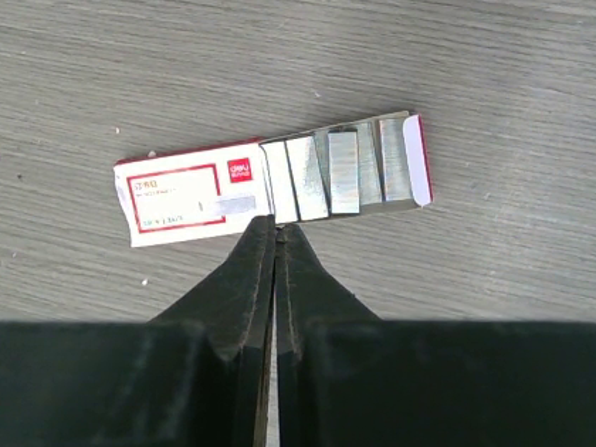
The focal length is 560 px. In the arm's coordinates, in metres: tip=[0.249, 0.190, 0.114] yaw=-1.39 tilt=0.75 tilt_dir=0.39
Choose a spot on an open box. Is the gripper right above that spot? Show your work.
Open box: pixel (192, 199)
Going straight down, the gripper lands at: (318, 180)
Gap right in the picture: about -0.055 m
Gap up in the picture: about -0.010 m
Picture right, in the arm's axes = (cos(yaw), sin(yaw)) = (cos(-1.39), sin(-1.39)) = (0.180, -0.984)
Picture up, in the arm's axes = (-sin(yaw), cos(yaw)) = (0.984, 0.180)
Move = gap right * picture right + gap up * picture up = -0.055 * (0.180, -0.984) + (-0.010) * (0.984, 0.180) = (-0.020, 0.052) m
Target = tip + move = (0.249, 0.190) + (-0.020, 0.052) = (0.229, 0.242) m
Length of the move = sqrt((-0.020)^2 + 0.052^2) = 0.056 m
Lined up (within 0.02 m)? 0.056 >= 0.02, so no
